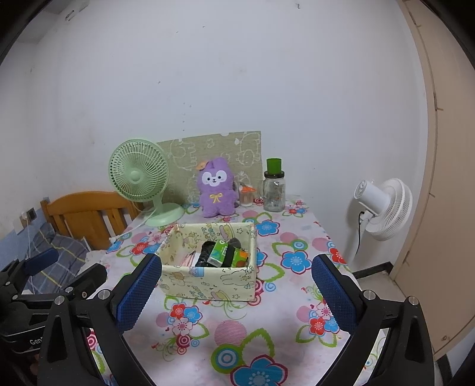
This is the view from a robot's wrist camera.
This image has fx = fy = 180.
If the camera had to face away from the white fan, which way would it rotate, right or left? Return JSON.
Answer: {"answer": "left"}
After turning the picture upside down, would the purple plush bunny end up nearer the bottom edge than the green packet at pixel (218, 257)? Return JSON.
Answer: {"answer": "yes"}
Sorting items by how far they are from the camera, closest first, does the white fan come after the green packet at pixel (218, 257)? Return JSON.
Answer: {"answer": "yes"}
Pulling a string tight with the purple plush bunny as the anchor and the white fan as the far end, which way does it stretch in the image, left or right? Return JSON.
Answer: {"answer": "right"}
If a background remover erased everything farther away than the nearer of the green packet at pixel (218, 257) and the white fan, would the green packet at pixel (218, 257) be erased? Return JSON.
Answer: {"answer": "no"}
